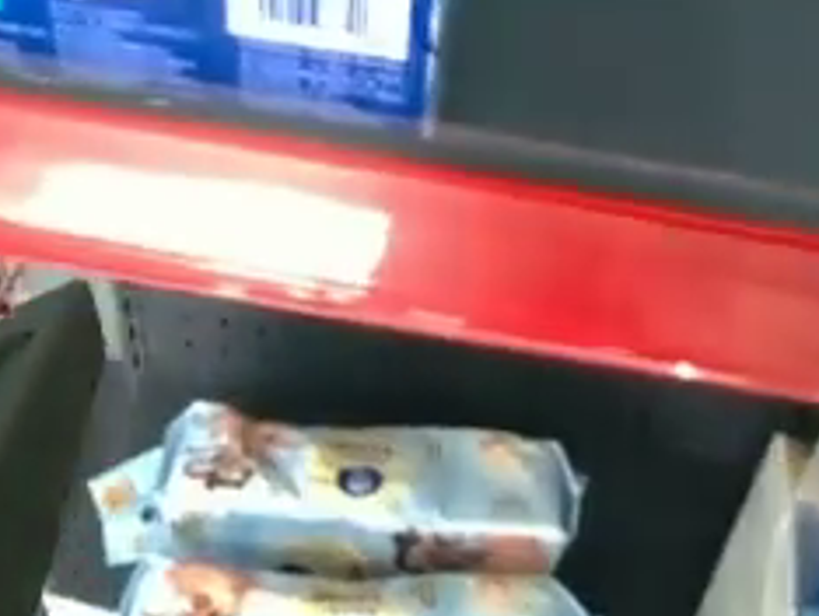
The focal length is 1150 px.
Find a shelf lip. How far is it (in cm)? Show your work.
Position in the image: (173, 201)
Edge pixels: (560, 355), (589, 193)
Size in pixels = √((589 - 560)² + (355 - 193)²) = 165 px
Actual size ≈ 3.8 cm
Distance from the camera = focal length · actual size / size in pixels = 1150 · 3.8 / 165 = 26.5 cm
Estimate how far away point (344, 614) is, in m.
0.536
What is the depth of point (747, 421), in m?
0.725
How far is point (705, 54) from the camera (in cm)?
30.2
